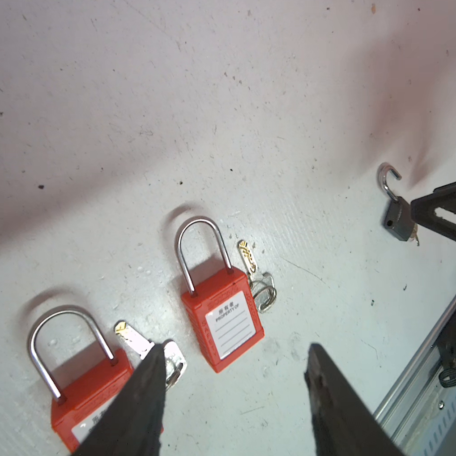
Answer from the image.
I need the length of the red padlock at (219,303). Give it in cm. roughly 8.5 cm
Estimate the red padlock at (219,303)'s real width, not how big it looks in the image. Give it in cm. roughly 4.1 cm
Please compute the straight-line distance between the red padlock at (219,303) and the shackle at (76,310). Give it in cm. roughly 7.5 cm
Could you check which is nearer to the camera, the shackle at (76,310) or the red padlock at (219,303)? the shackle
